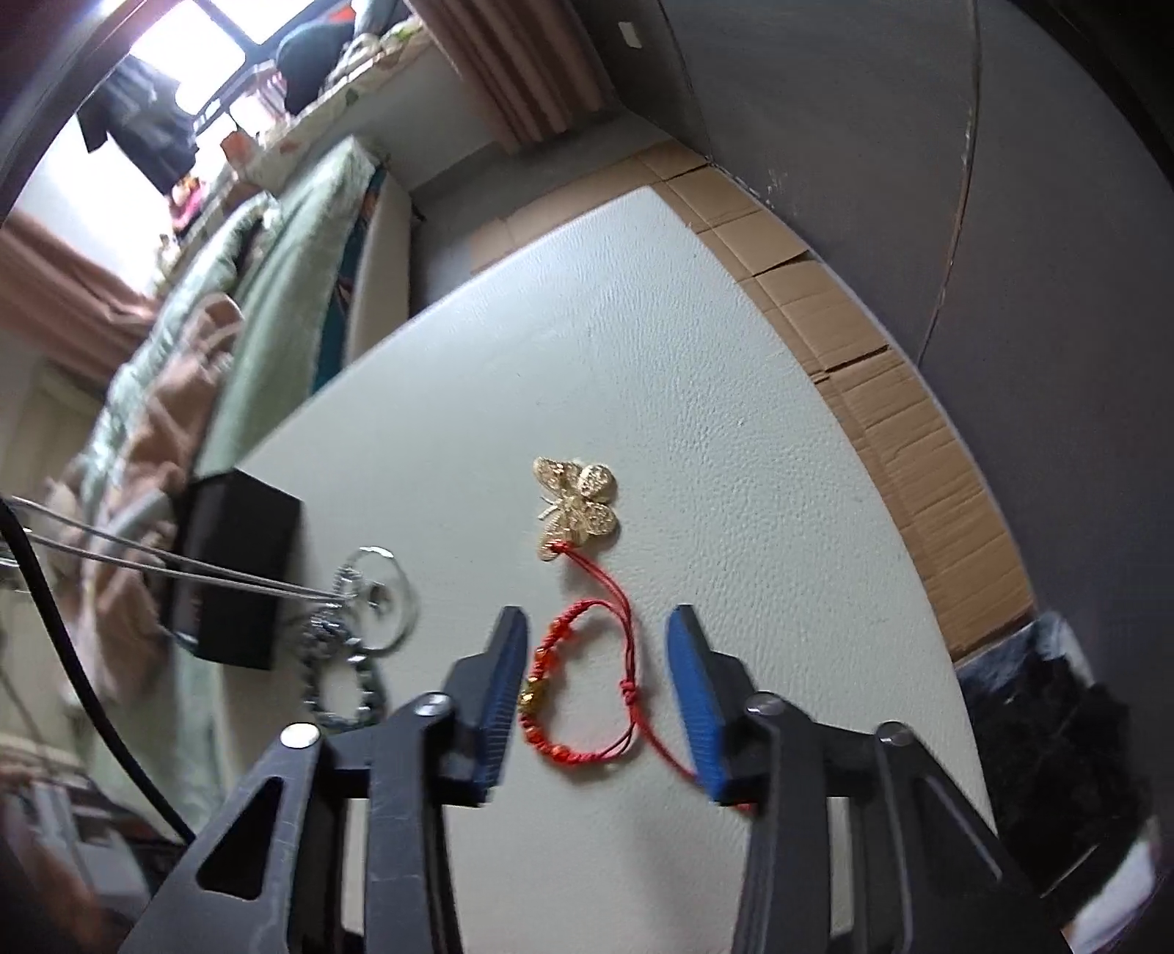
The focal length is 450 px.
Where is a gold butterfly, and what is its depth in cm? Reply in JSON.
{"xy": [577, 507], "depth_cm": 16.5}
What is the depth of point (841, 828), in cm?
9.5
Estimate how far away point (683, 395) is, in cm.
16.6
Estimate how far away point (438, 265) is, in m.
1.108
